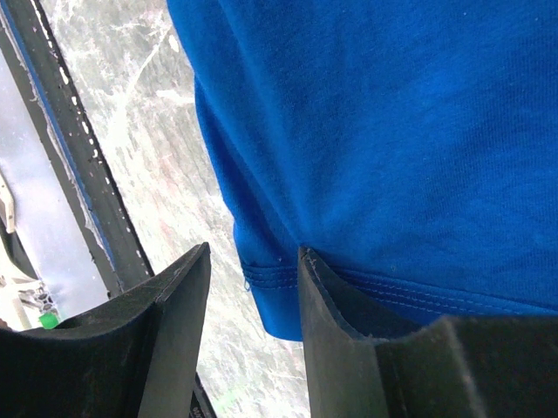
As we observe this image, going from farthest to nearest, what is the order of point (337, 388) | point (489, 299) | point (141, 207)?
point (141, 207), point (489, 299), point (337, 388)

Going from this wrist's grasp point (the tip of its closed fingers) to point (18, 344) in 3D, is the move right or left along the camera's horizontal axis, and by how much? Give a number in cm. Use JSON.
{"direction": "left", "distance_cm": 1.7}

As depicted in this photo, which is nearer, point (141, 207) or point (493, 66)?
point (493, 66)

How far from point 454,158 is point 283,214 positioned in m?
0.065

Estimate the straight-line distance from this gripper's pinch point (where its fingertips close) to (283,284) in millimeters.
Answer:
18

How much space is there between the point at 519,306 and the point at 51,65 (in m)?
0.331

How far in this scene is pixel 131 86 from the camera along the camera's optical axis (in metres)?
0.213

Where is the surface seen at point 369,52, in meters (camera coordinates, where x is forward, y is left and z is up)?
(0.101, -0.024, 0.041)

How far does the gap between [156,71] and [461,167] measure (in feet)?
0.510

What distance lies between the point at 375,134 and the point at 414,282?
4.8cm

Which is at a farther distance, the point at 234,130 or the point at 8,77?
the point at 8,77

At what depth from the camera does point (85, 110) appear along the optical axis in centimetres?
27.0

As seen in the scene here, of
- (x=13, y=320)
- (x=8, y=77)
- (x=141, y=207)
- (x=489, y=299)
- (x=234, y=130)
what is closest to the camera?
(x=489, y=299)

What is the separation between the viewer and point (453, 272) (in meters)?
0.109

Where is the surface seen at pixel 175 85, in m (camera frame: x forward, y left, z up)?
(0.184, 0.051, 0.061)

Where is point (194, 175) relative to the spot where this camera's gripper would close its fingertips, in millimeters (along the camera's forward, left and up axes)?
(51, 34, 36)

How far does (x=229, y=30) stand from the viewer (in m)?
0.124

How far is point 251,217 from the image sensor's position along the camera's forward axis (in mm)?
151

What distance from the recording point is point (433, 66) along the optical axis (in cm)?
9.2

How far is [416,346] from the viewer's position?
3.8cm

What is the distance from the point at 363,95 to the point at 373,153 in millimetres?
17

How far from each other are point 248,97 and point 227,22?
0.081ft

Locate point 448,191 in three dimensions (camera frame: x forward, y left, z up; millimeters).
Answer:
(101, -45, 5)

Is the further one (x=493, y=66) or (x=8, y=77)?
(x=8, y=77)

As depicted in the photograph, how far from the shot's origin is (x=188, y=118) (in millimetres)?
185

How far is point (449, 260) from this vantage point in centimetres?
10.9

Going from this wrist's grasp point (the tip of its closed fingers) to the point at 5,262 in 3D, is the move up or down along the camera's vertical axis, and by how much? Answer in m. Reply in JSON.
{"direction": "down", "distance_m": 0.116}
